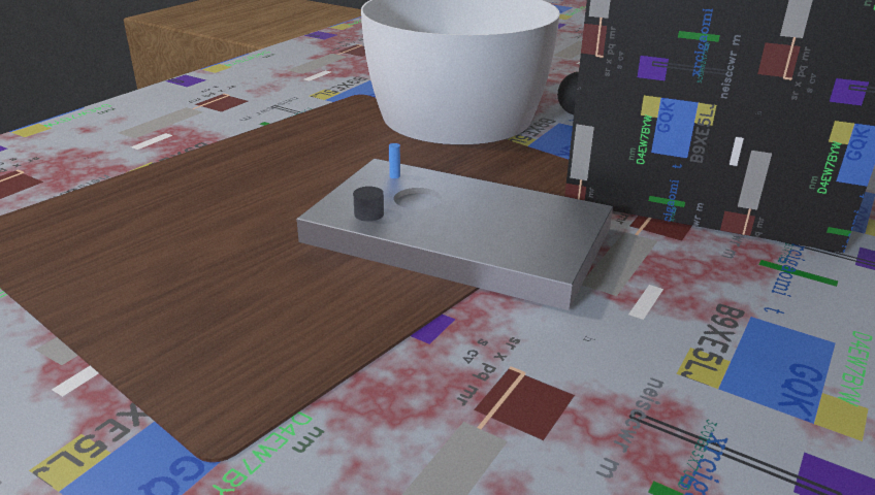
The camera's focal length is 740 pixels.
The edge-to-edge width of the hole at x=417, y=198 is 3 cm.
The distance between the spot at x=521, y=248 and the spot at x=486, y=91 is 19 cm.
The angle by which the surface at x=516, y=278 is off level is 90°.
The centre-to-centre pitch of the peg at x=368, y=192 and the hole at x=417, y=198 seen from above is 4 cm.
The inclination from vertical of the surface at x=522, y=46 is 2°.
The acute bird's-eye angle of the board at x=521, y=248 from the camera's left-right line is 24°.
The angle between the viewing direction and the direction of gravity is 59°.
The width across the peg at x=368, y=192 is 2 cm.
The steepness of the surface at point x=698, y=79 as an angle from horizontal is 90°.
